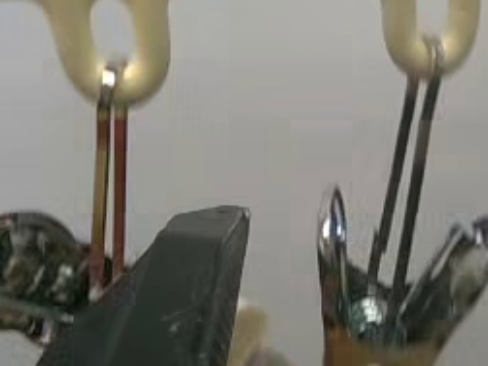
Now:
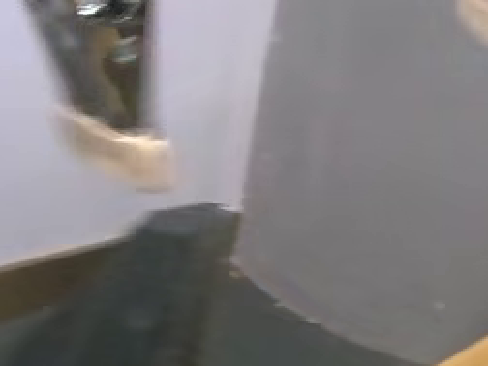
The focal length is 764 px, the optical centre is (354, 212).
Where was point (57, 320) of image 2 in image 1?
on the gripper
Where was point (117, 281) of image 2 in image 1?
on the gripper
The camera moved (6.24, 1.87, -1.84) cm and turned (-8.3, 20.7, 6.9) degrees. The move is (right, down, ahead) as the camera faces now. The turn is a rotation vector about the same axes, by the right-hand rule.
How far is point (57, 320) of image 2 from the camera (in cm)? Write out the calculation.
Same point in image 1: it moves with the camera, so can't triangulate
Depth: about 7.1 cm
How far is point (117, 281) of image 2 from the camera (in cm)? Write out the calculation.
Same point in image 1: it moves with the camera, so can't triangulate
Depth: about 7.5 cm
